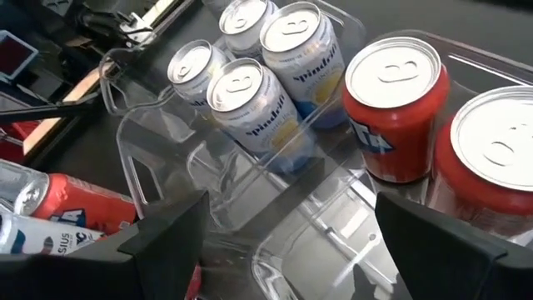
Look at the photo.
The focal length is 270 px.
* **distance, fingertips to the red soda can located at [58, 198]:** 0.315 m.
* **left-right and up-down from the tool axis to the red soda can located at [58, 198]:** 0.247 m to the left and 0.100 m down.
